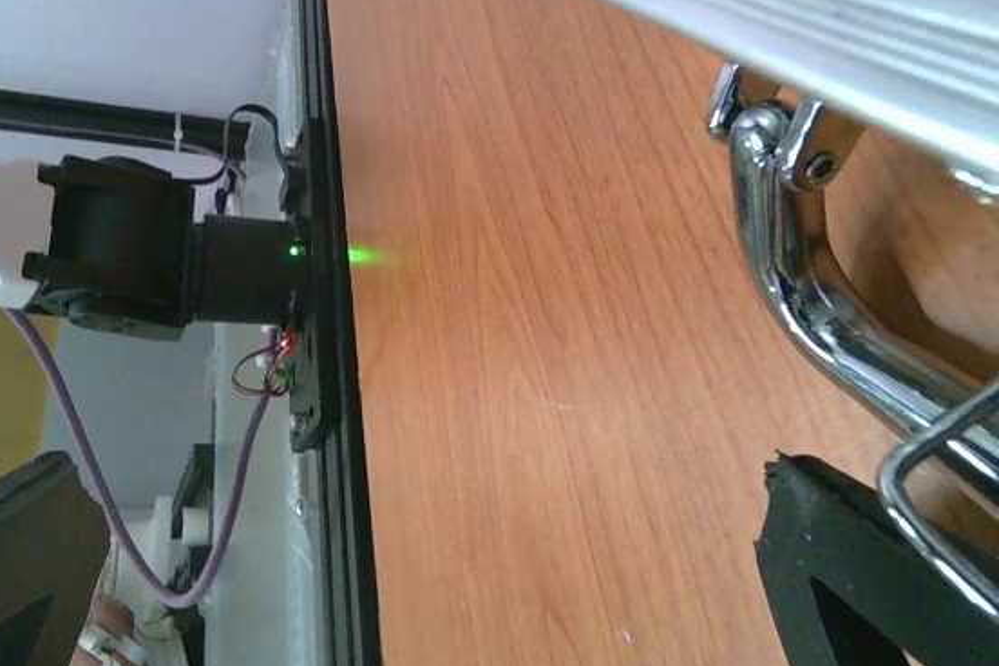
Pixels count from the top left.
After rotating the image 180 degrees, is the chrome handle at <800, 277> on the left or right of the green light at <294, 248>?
left
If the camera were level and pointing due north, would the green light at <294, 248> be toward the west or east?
west
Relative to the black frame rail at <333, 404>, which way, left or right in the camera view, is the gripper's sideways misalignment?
right
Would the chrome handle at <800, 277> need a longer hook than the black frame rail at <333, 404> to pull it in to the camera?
no
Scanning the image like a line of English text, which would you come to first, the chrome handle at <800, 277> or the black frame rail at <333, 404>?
the black frame rail
